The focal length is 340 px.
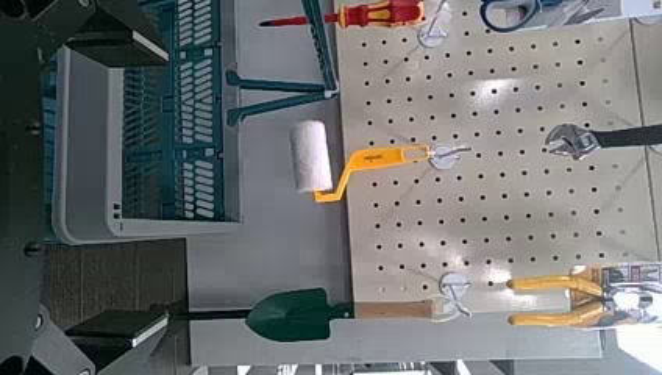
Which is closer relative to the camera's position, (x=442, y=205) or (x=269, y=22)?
(x=269, y=22)

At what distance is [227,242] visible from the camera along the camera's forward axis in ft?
1.738

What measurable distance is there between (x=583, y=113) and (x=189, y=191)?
1.677 ft

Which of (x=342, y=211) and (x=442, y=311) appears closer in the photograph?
(x=442, y=311)

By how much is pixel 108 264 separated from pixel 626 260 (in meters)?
0.652

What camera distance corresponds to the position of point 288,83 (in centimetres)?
37.2

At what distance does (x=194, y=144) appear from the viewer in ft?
1.210

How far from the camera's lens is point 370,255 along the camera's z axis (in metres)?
0.469

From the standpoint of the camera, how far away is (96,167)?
166 mm

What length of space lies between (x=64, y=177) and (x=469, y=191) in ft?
1.424

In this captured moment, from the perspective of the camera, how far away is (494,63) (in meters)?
0.466

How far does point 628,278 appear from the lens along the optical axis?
1.189 ft

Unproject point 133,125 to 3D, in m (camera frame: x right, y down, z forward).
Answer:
(-0.228, -0.074, 0.385)

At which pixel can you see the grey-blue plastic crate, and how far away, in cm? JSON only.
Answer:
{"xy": [94, 157], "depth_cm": 16.6}

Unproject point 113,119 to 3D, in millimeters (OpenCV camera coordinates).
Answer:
(-111, -36, 169)

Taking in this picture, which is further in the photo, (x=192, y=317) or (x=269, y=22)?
(x=192, y=317)

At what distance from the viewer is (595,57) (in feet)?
1.488

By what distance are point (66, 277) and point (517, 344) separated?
56.5 cm
